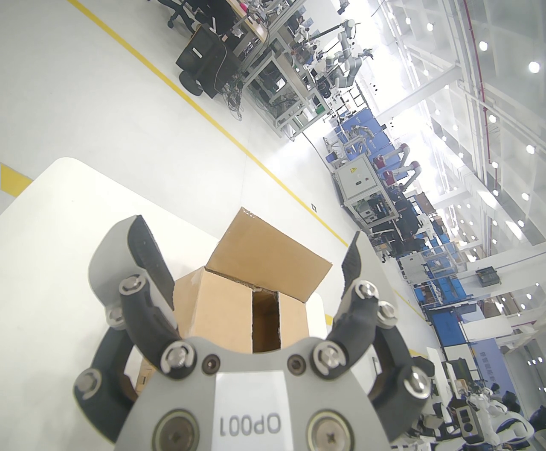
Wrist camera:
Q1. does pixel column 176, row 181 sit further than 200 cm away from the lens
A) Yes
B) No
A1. B

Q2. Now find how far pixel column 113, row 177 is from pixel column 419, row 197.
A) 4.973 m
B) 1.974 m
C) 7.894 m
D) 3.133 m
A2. C

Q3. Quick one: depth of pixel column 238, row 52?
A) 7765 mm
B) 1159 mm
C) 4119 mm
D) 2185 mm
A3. D

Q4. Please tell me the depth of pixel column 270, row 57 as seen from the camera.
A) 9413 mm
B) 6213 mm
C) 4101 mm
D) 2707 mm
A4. D

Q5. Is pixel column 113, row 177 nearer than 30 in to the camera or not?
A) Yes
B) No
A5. B

